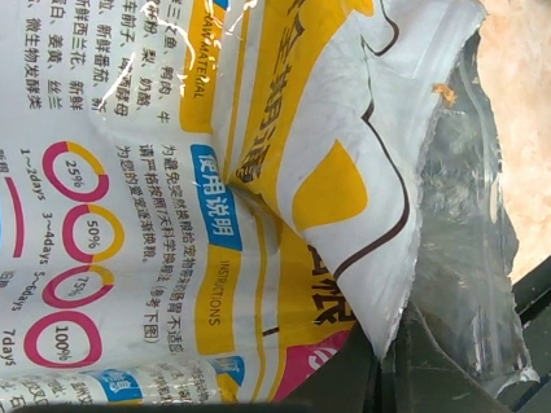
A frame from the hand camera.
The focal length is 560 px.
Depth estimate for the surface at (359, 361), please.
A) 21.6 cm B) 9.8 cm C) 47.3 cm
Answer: B
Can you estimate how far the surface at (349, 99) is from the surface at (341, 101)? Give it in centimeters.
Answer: 0.2 cm
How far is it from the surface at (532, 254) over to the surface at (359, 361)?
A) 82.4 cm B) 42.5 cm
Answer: B
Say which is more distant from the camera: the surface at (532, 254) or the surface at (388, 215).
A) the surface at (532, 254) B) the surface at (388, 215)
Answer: A
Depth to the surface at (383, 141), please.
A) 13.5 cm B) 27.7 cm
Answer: A
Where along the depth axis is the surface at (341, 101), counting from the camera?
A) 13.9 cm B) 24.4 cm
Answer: A
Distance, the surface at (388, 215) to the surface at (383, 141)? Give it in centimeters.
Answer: 2.1 cm
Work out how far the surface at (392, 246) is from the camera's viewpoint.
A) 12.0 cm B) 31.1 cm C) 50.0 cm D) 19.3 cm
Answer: A
